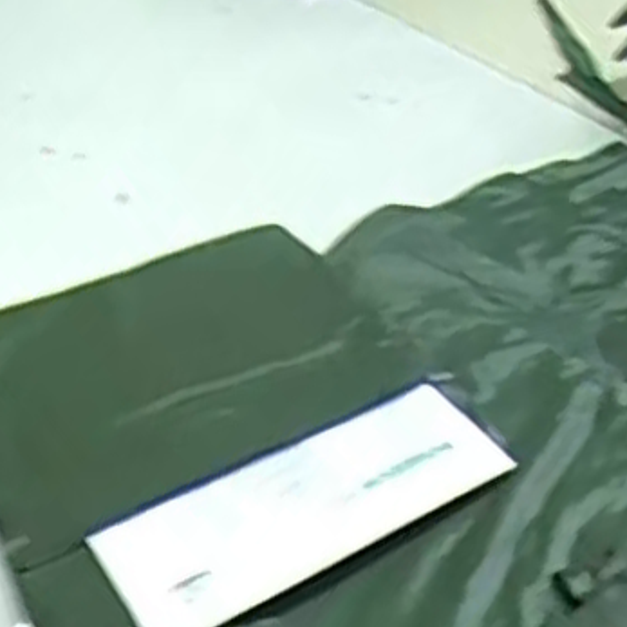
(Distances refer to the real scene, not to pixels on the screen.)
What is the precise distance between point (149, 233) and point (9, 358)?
161mm

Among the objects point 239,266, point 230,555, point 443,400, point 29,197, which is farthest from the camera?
point 29,197

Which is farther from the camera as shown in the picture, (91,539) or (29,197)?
(29,197)

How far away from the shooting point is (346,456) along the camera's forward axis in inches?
25.66

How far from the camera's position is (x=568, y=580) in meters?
0.536

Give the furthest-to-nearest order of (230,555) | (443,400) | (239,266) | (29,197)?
(29,197) > (239,266) > (443,400) > (230,555)

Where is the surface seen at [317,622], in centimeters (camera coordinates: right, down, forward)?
(0.2, 15.0, 56.8)

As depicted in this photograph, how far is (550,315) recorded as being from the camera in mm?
739

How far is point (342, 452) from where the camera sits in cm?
65.4

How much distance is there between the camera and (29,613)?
58.9cm

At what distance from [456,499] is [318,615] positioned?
0.099 metres

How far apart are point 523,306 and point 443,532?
0.200 metres

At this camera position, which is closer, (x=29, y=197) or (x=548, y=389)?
(x=548, y=389)

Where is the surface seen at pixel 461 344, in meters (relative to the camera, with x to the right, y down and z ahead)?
(0.089, 0.019, 0.707)

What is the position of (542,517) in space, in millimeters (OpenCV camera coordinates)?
(119, 106, 609)

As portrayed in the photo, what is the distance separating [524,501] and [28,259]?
1.325ft

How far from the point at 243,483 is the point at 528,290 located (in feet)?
0.802

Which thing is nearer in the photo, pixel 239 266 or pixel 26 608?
pixel 26 608

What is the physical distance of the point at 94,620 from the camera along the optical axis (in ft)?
1.867

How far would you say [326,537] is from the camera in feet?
1.970

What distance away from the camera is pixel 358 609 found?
57.2 cm

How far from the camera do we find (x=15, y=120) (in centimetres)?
101.0

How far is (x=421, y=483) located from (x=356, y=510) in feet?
0.126
